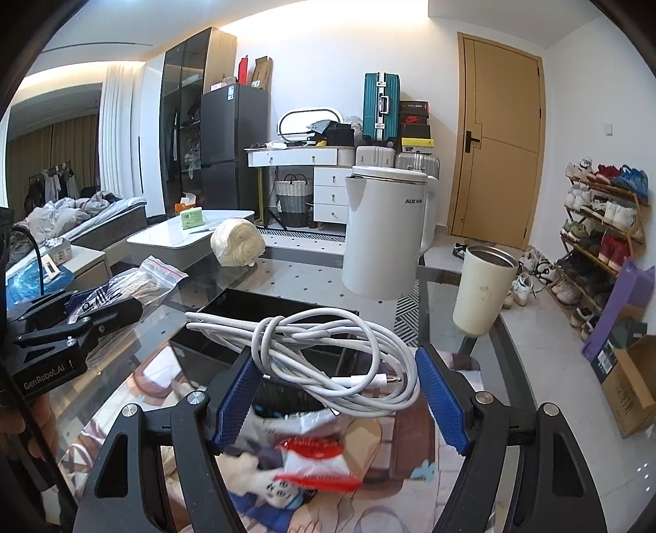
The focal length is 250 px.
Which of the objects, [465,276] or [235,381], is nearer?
[235,381]

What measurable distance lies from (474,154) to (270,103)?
2078 mm

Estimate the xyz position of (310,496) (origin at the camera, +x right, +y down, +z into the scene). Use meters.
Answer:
(-0.025, 0.176, 0.153)

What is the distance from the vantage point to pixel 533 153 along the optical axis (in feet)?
5.360

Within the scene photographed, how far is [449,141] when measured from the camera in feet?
6.124

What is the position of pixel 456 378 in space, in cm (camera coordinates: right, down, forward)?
(4.5, 3.6, 8.6)

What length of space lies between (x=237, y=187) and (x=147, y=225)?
89.6cm

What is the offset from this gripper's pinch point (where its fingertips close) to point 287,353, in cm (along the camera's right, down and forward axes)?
(-2.4, -0.6, -2.3)

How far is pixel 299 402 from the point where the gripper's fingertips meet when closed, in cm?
8.7

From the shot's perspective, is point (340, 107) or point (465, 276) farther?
point (340, 107)

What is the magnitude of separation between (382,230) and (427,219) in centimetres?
13.1

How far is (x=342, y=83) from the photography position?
179.5 cm

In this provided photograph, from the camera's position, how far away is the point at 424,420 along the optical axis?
22.9 cm

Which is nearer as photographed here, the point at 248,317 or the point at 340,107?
the point at 248,317

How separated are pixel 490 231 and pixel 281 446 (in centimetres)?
262.7

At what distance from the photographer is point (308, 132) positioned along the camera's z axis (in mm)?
1993

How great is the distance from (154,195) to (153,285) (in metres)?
3.339

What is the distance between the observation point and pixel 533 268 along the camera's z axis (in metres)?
1.536

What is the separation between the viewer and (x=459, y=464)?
6.96 inches

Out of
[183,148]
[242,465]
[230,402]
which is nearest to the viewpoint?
[230,402]

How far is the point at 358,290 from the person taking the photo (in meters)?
0.456

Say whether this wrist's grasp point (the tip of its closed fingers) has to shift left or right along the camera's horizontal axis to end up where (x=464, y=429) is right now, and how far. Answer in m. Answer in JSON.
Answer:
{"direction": "right", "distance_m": 0.038}

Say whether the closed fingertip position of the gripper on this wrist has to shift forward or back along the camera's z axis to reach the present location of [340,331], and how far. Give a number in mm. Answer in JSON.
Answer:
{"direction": "back", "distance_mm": 21}

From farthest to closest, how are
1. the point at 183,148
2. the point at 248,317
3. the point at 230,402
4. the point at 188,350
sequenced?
the point at 183,148 → the point at 248,317 → the point at 188,350 → the point at 230,402

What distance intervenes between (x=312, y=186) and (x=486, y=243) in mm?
1805

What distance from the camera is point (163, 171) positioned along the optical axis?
2203 mm

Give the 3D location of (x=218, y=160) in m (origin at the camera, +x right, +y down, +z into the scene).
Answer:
(-1.162, -1.181, 1.984)
